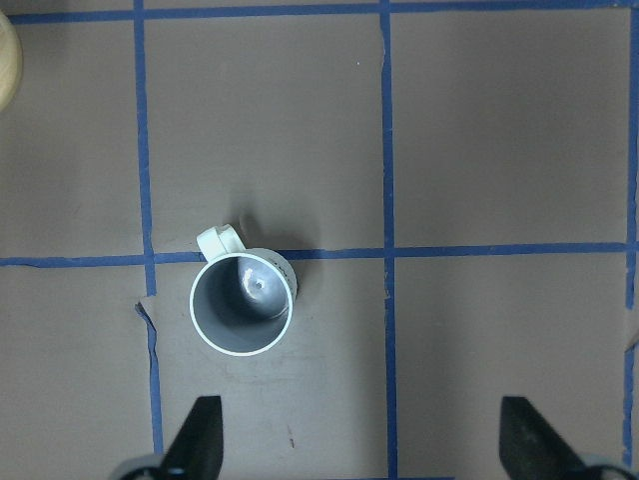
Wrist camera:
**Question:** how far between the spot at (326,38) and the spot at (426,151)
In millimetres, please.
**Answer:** 144 mm

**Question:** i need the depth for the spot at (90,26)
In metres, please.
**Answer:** 0.440 m

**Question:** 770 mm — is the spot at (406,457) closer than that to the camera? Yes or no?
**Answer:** yes

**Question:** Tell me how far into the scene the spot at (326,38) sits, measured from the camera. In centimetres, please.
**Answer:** 44.0 cm

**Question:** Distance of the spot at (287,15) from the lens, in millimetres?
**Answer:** 439 mm

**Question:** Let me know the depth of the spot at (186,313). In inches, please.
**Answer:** 18.2 in

